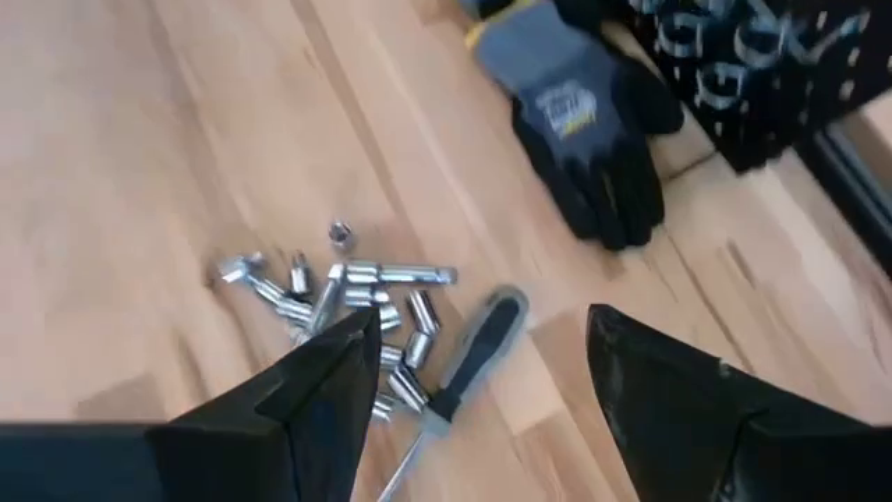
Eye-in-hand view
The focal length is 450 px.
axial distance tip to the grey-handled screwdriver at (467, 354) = 13 cm
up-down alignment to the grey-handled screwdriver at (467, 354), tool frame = down 10 cm
